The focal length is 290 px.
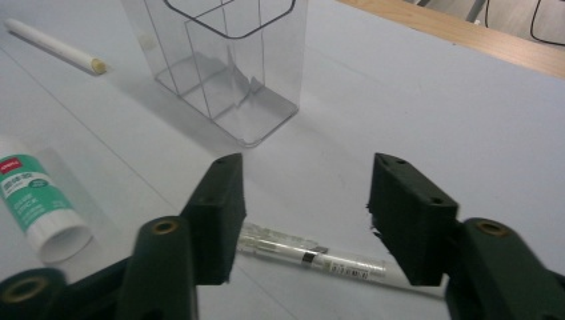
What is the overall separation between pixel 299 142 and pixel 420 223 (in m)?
0.148

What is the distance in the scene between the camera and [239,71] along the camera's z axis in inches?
6.45

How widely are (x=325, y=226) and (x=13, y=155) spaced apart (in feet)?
0.641

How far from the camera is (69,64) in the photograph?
272mm

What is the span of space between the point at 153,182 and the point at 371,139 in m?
0.157

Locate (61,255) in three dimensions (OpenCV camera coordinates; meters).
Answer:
(-0.121, 0.053, 0.158)

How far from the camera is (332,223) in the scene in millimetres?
177

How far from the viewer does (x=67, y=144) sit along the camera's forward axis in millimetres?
213

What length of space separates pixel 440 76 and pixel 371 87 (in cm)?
6.9

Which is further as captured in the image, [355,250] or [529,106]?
[529,106]

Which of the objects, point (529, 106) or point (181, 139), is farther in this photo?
point (529, 106)

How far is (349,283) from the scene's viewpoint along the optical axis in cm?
15.6

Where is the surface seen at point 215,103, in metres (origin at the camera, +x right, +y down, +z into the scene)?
(-0.046, -0.039, 0.200)

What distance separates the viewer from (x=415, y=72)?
0.266 m

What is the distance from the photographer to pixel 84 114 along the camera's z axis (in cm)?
23.2

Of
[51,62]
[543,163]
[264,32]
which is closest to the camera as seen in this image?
[264,32]

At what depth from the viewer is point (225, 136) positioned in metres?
0.218

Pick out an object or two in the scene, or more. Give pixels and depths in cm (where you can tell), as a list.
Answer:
- clear organizer (228, 68)
- pen (313, 258): 15.5 cm
